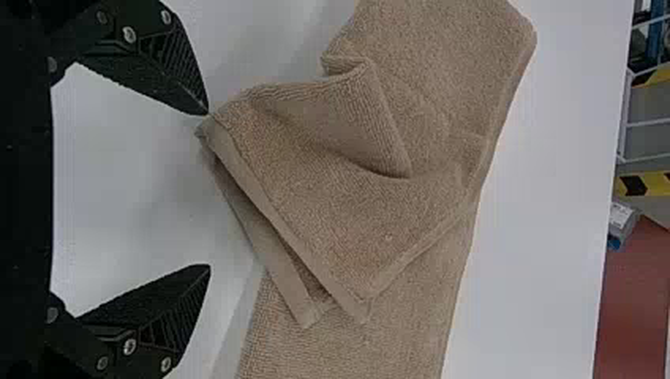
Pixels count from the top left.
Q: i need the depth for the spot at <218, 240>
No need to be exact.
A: The spot at <218, 240> sits about 22 centimetres away.
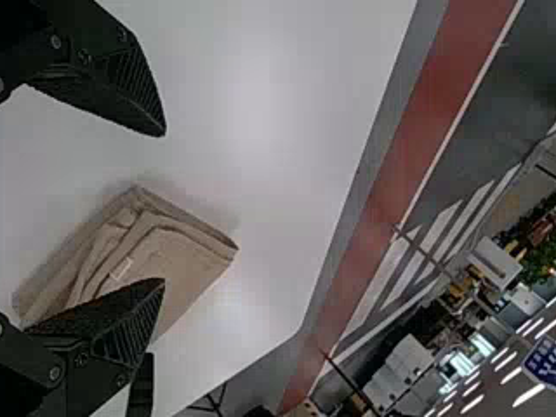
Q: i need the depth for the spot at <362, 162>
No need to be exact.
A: The spot at <362, 162> sits about 244 centimetres away.
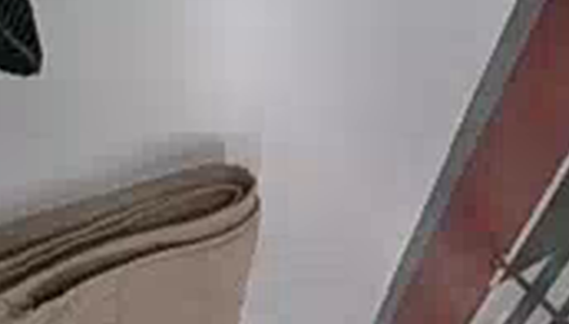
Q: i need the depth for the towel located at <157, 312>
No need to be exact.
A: The towel located at <157, 312> sits about 48 centimetres away.
